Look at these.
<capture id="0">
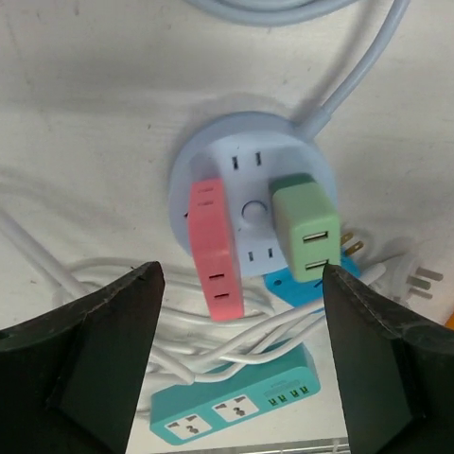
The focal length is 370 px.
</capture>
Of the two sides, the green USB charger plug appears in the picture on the right.
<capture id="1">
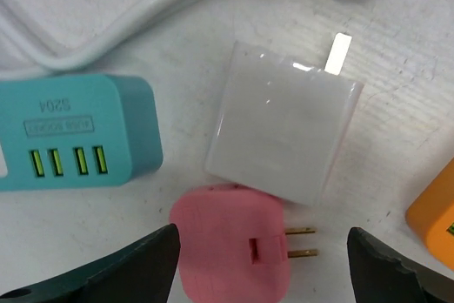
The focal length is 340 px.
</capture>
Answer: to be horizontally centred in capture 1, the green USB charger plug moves right.
